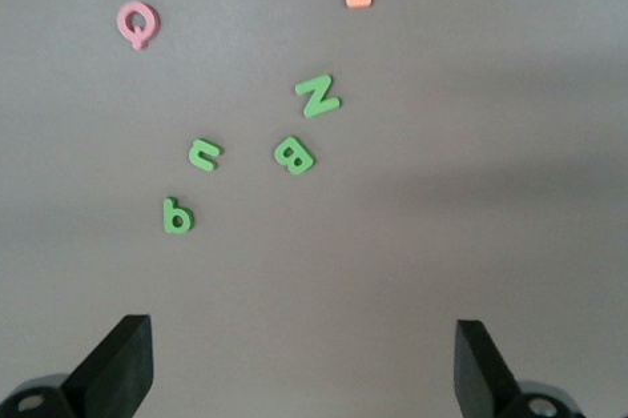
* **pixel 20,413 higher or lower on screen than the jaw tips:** lower
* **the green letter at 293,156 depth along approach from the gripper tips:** 0.289 meters
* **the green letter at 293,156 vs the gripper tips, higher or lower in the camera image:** higher
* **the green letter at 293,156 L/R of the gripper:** left
